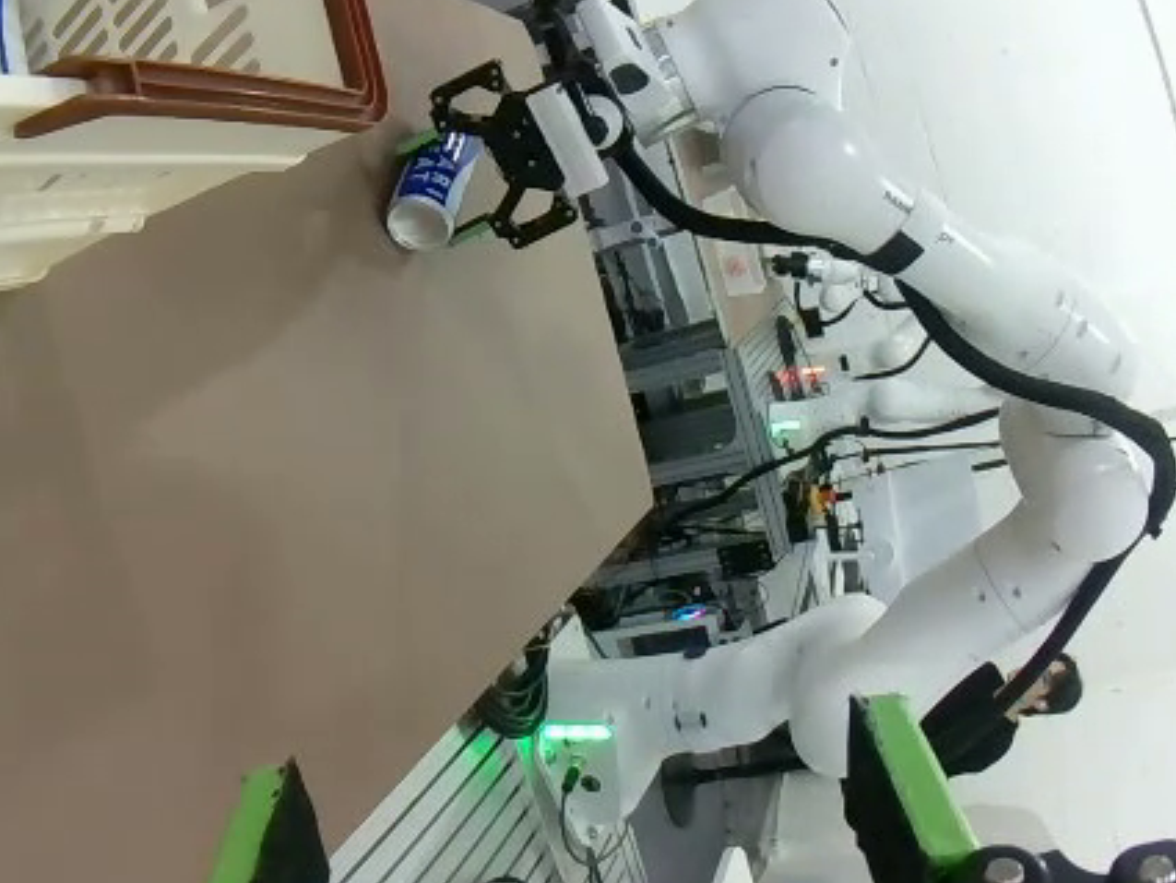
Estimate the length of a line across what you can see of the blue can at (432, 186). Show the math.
Physical size ≈ 9.4 cm
Opposite edges: (412, 247), (450, 134)
Size in the image = sqrt((450 - 412)^2 + (247 - 134)^2) = 119 px
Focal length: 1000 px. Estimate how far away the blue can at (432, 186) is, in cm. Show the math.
Depth = focal length * physical size / size in the image = 1000 * 9.4 / 119 = 79.0 cm
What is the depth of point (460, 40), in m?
0.93
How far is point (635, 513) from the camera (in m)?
1.12
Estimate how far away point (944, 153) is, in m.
3.90
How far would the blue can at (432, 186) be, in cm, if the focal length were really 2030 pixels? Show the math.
Depth = focal length * physical size / size in the image = 2030 * 9.4 / 119 = 160.4 cm
